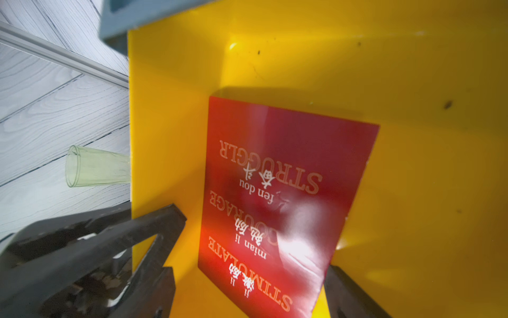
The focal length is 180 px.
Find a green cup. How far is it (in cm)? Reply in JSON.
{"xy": [94, 167], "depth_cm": 37.3}
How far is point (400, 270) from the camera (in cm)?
8.0
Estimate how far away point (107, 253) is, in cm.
8.0
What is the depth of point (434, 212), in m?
0.072
